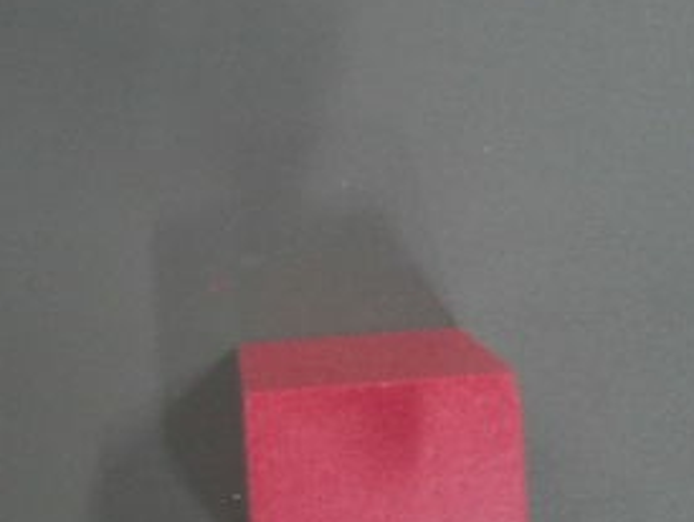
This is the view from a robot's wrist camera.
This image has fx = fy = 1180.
Estimate the camera's range to pixel (236, 426). (Unit: inches) Number only.
10.2

What is the Euclidean distance between pixel (512, 305) and pixel (363, 325), in inches? Number only.
1.3

Can you tell how far pixel (203, 209) is from the camera, in inches? Number only.
10.0

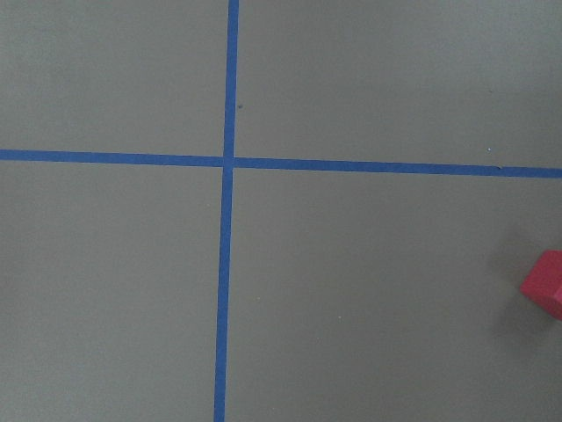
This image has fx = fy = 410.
Estimate the camera's range to pixel (40, 108). (Unit: inches) Number only.
15.6

What is the Euclidean distance between pixel (191, 396) and pixel (16, 71), in inches? Number only.
14.1

Can you tell how far pixel (16, 71) is from the camera, in inches? Number only.
15.6

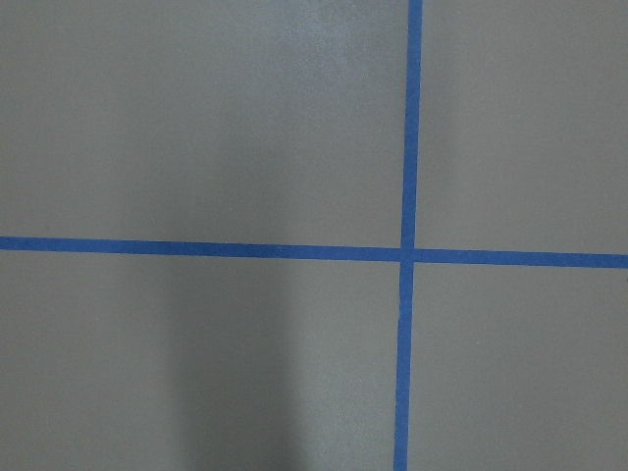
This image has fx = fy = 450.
Estimate the camera's range to pixel (597, 138). (Unit: inches) Number only.
12.9

What is the Euclidean distance between pixel (473, 290) and pixel (432, 254), in inches? Number only.
1.6

Can you tell how far pixel (369, 165) is from the camera, in inches? Number only.
13.1

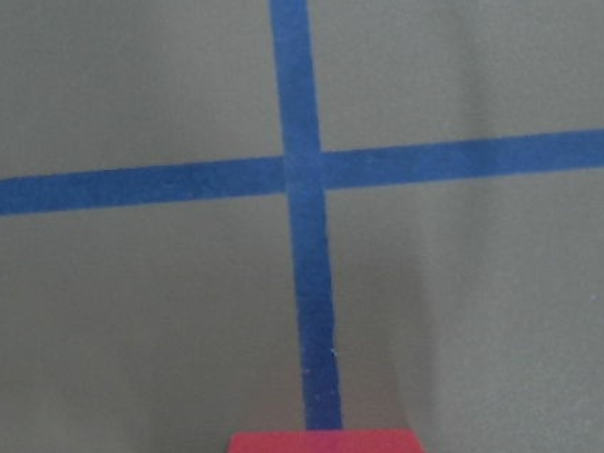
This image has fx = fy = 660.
Estimate the camera's range to pixel (348, 394). (Unit: inches) Number only.
7.1

What is the Euclidean distance between pixel (101, 440) and pixel (522, 55), in inches? Number only.
6.1

Can you tell how far pixel (297, 346) is from the camera, in inches? Number only.
7.1

